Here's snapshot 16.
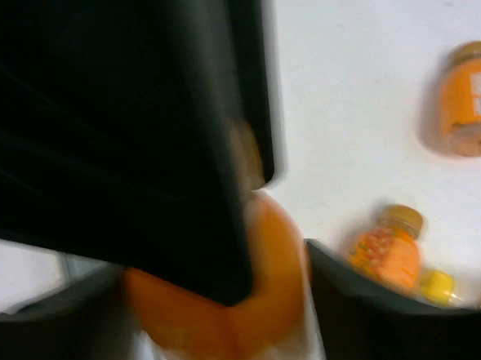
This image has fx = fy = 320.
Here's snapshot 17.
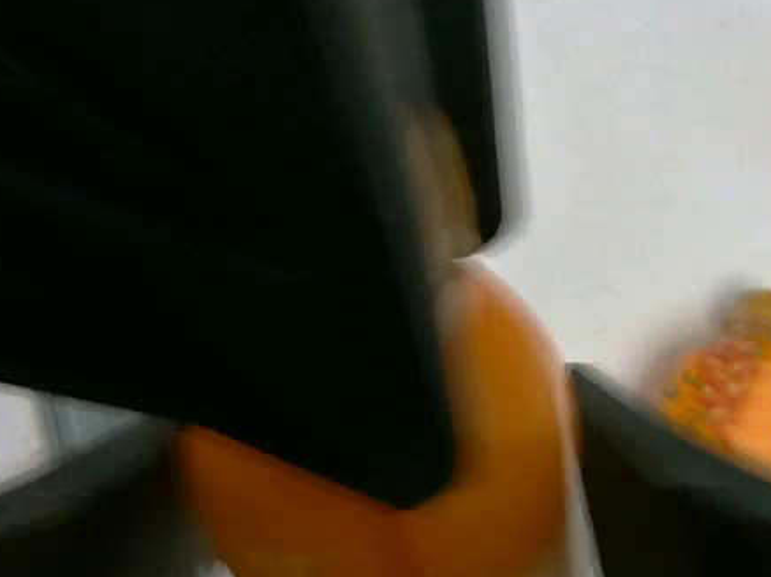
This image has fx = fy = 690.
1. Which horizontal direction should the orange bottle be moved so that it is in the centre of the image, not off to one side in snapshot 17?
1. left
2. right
1
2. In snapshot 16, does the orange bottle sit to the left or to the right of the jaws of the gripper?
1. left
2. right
2
